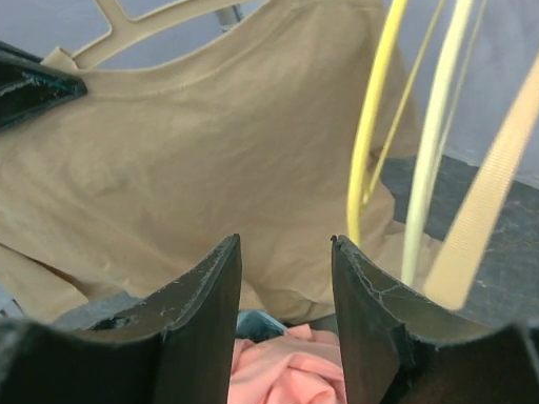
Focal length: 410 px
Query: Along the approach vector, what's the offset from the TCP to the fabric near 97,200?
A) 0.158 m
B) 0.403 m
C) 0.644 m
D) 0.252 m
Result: A
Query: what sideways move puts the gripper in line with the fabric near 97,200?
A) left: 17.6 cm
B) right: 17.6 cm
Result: A
